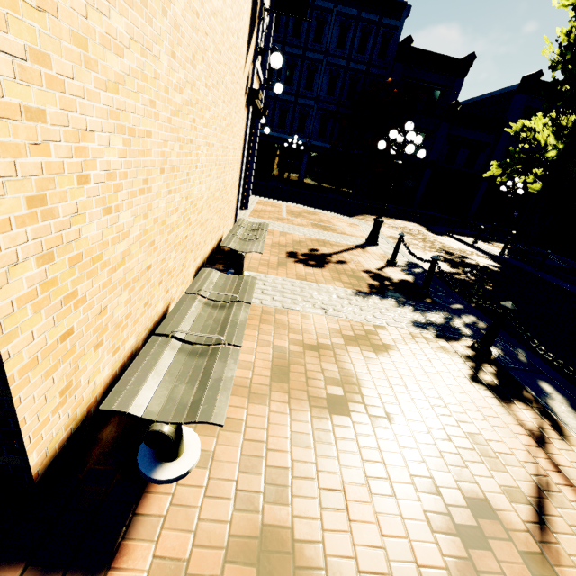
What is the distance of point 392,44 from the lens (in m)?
21.6

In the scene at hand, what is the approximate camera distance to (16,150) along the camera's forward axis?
1196 mm

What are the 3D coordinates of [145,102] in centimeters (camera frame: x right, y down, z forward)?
(-107, -140, 216)

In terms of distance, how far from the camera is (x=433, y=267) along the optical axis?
19.6ft

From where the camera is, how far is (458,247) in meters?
13.6

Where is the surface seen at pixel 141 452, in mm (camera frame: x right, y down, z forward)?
(-1030, 1156, 2027)

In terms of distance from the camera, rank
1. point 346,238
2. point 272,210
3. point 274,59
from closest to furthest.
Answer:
point 274,59
point 346,238
point 272,210

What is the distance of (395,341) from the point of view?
4.22 m

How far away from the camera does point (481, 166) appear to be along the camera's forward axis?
2473 centimetres

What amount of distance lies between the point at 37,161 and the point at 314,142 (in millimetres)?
25609

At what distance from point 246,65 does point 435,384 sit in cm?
680

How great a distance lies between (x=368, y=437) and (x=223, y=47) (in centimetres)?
520

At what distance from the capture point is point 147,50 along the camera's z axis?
81.4 inches

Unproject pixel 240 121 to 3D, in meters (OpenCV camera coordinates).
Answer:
(-1.06, -3.74, 6.45)

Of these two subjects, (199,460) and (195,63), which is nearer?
(199,460)

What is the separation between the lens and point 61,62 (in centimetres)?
134

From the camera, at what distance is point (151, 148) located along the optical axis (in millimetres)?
2395

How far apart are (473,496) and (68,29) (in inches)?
154

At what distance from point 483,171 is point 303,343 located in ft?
95.6

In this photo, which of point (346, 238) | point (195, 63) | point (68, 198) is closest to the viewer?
point (68, 198)

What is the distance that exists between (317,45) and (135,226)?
26239 mm

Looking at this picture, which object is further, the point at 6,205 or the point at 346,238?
the point at 346,238

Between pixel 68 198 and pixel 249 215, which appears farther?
pixel 249 215
